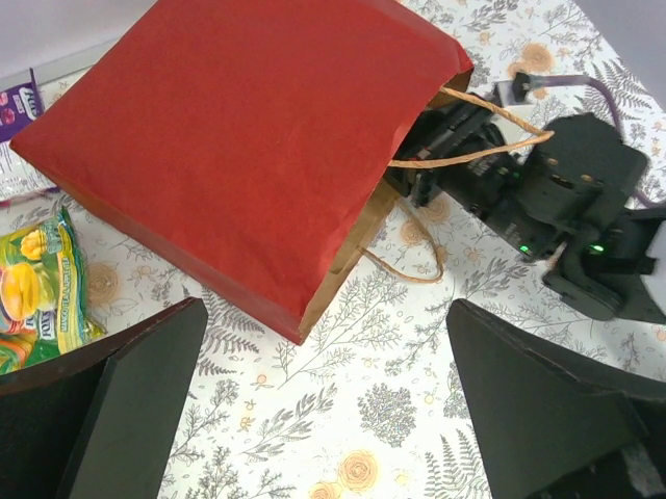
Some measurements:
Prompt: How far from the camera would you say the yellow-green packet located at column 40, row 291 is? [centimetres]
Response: It's 36.0 centimeters away.

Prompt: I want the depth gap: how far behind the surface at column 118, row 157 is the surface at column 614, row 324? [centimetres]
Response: 16.9 centimeters more distance.

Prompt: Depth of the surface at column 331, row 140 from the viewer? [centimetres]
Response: About 27.7 centimeters from the camera.

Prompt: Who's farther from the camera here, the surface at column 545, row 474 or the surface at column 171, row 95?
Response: I think the surface at column 171, row 95.

